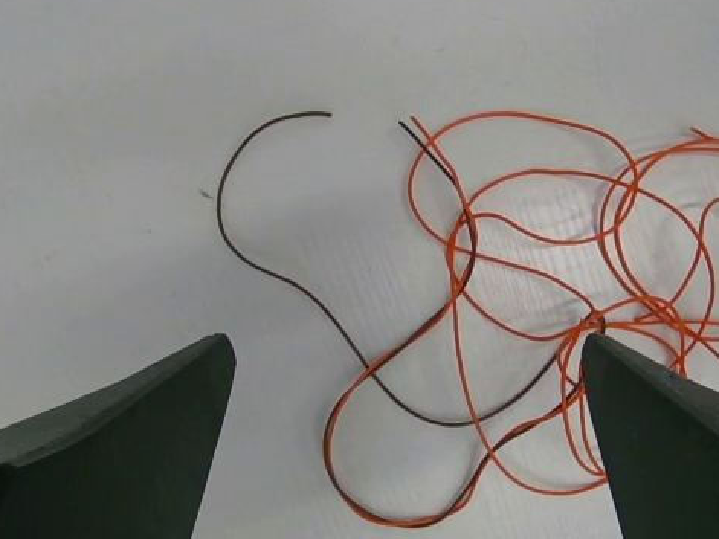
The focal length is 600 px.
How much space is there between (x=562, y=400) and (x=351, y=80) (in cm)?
18.7

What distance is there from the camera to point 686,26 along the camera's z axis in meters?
0.280

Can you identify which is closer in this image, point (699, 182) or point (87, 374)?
point (699, 182)

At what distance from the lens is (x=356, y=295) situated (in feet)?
0.958

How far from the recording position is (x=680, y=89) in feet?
0.919

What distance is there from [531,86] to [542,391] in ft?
0.488

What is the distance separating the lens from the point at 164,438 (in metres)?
0.113

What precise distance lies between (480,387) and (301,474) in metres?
0.097

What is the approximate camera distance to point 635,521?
0.110 metres

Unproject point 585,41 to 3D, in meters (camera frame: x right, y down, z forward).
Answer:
(0.110, -0.111, 0.284)

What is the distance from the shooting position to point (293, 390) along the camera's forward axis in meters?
0.294

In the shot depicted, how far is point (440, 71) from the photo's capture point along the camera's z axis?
290 mm

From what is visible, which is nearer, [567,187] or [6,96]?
[567,187]

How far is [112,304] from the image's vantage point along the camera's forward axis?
11.88 inches

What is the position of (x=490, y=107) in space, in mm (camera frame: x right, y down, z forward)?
(64, -79, 287)

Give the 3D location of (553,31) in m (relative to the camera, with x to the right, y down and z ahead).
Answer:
(0.094, -0.116, 0.285)

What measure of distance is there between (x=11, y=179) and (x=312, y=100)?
152 millimetres

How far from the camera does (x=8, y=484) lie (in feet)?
0.235

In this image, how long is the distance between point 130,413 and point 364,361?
0.641ft
